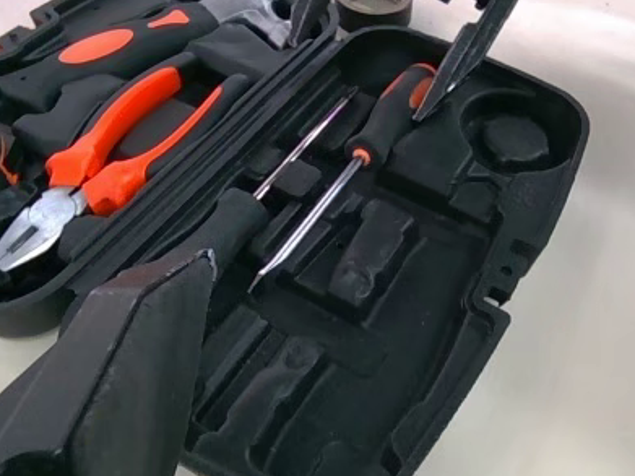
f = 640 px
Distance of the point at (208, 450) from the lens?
Roughly 8.4 inches.
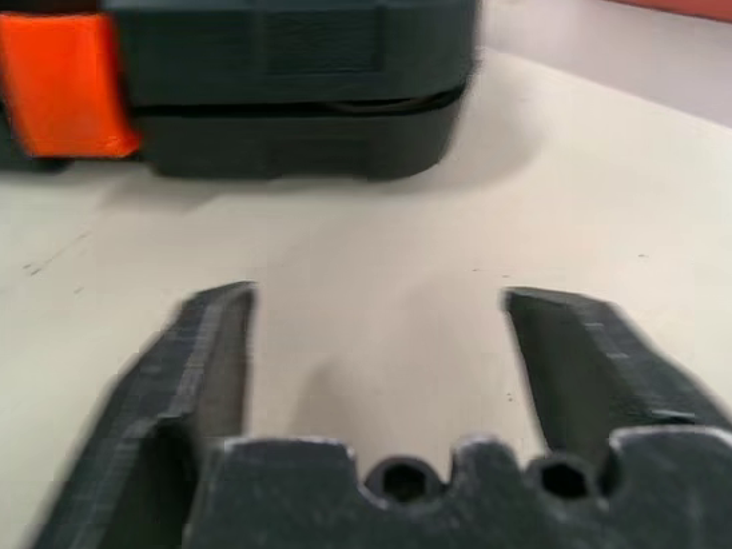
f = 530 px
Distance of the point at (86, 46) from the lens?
Roughly 5.4 inches.
